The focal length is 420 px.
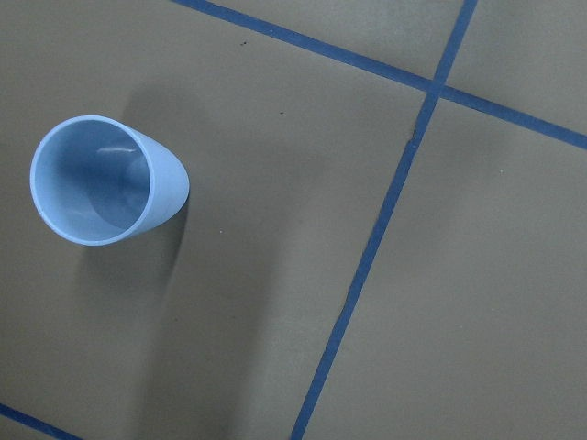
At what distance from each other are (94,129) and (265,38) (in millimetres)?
156

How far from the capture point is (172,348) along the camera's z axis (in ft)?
1.210

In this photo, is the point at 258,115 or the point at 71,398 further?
the point at 71,398

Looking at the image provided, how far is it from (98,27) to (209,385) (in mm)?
319

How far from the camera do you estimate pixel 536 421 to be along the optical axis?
1.146ft

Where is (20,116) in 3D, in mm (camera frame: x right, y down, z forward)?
(-237, -88, 365)

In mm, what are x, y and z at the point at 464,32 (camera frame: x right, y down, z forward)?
(134, -147, 334)

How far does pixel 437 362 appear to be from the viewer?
35.2cm

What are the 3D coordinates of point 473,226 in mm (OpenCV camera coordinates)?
(145, 7, 343)

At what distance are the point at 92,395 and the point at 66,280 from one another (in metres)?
0.105

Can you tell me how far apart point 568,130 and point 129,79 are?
358 mm

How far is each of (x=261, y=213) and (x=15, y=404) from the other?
0.940 ft

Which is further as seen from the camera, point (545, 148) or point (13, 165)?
point (13, 165)

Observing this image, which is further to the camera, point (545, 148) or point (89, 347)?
point (89, 347)

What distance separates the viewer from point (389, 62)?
34.0 cm

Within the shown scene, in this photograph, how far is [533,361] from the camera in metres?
0.347

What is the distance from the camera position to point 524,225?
0.340m

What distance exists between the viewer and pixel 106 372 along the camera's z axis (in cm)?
37.5

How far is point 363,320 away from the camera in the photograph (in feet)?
1.165

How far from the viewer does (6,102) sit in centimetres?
36.5

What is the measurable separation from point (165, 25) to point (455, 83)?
241 mm
